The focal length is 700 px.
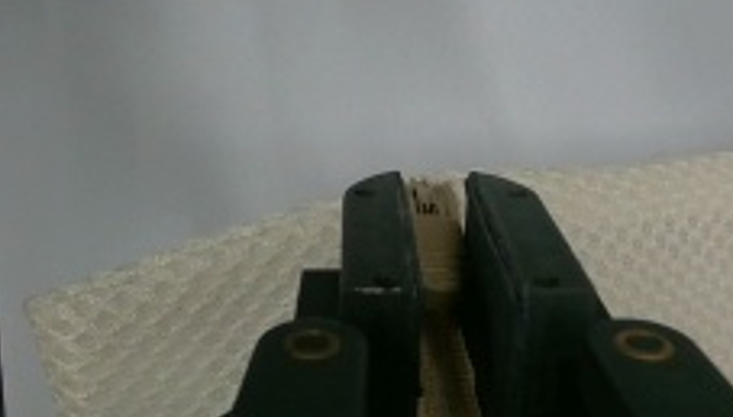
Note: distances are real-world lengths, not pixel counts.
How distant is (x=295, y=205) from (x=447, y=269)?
65 mm

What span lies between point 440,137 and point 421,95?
11 millimetres

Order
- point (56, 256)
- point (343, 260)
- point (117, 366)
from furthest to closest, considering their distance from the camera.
1. point (56, 256)
2. point (117, 366)
3. point (343, 260)

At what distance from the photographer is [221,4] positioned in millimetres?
161

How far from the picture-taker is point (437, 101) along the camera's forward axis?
15.6cm

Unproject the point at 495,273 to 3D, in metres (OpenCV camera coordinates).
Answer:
(0.015, 0.007, 0.079)

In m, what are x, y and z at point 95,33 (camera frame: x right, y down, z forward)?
(-0.062, -0.040, 0.161)

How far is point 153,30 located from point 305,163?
4.8 cm

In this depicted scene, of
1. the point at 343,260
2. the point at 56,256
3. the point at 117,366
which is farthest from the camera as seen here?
the point at 56,256

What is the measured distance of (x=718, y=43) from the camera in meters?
0.16

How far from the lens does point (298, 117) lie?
0.16 m

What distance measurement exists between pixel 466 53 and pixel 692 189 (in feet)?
0.18

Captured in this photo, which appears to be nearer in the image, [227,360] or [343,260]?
[343,260]

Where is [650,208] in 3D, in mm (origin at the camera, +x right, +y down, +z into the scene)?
(56, 0, 138)

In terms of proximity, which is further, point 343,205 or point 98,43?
point 98,43

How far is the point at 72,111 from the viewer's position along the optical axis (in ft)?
0.52

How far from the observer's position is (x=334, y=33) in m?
0.16

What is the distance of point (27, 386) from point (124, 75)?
0.230 ft

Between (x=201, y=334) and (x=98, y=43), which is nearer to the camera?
(x=201, y=334)

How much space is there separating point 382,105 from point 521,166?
33 mm

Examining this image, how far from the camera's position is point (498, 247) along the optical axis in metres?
0.08

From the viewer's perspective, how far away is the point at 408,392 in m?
0.07

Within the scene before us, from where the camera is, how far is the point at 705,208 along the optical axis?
0.14 metres
